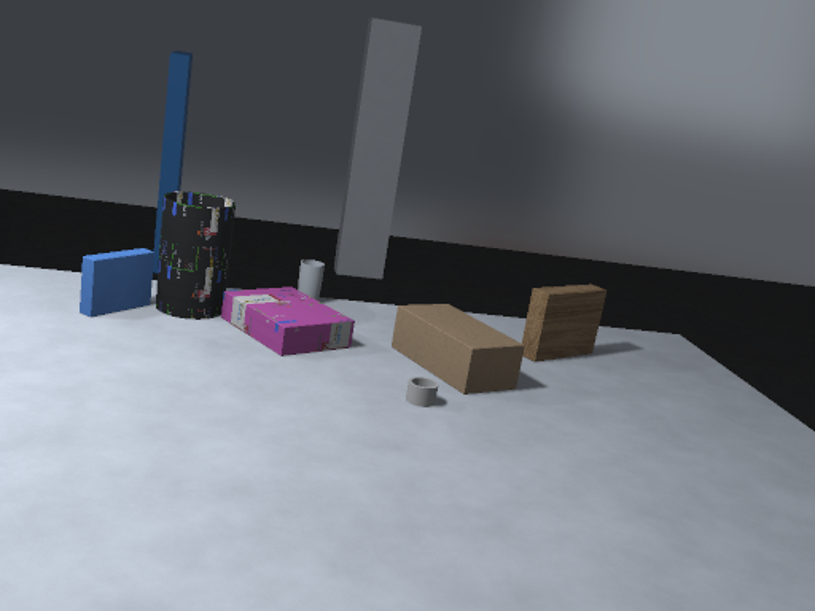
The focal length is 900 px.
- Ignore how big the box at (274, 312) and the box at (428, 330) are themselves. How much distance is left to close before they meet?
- 5.3 centimetres
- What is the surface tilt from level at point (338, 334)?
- 90 deg
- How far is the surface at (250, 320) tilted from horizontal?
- 90 deg
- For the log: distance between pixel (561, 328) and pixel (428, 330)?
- 19.5 centimetres
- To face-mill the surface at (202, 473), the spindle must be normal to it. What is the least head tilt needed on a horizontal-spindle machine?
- 90 deg
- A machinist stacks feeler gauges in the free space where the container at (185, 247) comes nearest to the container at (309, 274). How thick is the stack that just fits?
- 11.2 centimetres
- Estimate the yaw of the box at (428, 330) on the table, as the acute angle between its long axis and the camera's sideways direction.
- 56 deg
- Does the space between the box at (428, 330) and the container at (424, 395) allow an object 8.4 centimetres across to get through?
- no
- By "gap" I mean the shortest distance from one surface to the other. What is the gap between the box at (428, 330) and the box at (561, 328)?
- 8.3 centimetres
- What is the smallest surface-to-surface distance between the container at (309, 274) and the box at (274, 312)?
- 4.8 centimetres
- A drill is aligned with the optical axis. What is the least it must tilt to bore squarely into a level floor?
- 74 deg
